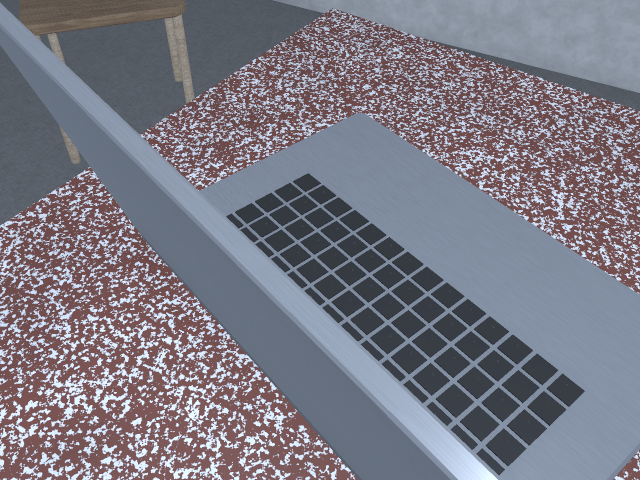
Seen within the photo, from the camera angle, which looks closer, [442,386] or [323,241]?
[442,386]

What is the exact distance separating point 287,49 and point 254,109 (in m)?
0.117

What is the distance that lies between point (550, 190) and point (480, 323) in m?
0.172

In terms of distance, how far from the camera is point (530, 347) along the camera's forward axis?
0.403 meters

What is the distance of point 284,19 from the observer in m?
2.654

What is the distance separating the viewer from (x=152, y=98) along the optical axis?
7.332 feet

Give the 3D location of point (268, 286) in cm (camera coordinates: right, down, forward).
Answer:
(-1.4, 1.3, 17.4)

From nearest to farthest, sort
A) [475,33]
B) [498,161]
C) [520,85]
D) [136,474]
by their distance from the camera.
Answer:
[136,474] → [498,161] → [520,85] → [475,33]

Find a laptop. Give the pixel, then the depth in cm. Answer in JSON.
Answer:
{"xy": [395, 284], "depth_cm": 43.9}

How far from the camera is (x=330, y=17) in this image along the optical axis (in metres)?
0.736

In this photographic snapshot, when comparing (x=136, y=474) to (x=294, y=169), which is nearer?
(x=136, y=474)

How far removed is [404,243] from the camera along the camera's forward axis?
46.6cm

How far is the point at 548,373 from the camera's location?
0.389m

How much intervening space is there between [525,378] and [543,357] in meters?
0.022

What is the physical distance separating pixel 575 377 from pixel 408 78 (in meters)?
0.364

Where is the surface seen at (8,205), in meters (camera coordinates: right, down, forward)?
(-0.907, -0.100, 1.843)

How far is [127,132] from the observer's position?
0.722 feet

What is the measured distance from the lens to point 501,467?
34.7 centimetres
